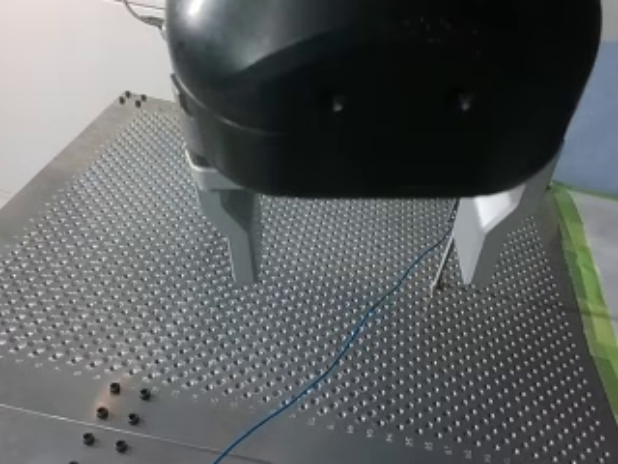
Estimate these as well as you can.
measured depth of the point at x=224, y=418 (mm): 571
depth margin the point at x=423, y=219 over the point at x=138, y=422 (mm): 374
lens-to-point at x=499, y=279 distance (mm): 827
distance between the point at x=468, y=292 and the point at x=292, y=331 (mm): 261
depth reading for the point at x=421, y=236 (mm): 888
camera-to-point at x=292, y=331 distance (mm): 683
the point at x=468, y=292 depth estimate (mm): 792
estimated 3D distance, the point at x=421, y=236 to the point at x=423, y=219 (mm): 49
